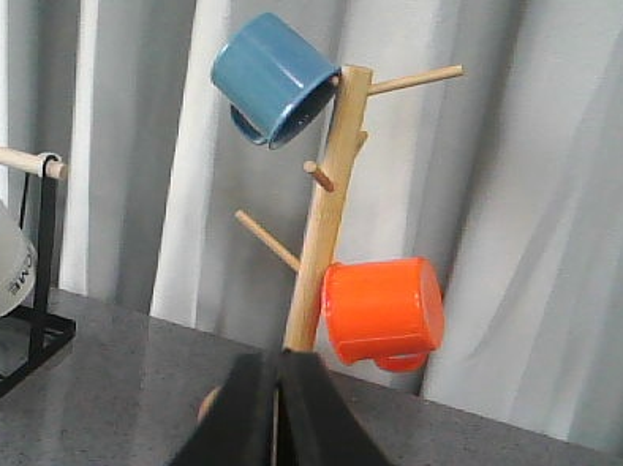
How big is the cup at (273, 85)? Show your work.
Real size ≈ 8.0 cm
Endpoints: (226, 44), (311, 119)
Size in pixels = √((311 - 226)² + (119 - 44)²) = 113 px
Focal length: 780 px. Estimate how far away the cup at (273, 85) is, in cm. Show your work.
Distance from the camera = focal length × real size / size in pixels = 780 × 8.0 / 113 = 55.2 cm
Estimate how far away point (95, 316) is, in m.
0.74
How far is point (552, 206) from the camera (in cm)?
61.0
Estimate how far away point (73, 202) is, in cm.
75.7
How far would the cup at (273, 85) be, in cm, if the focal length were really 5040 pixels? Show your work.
Distance from the camera = focal length × real size / size in pixels = 5040 × 8.0 / 113 = 356.8 cm
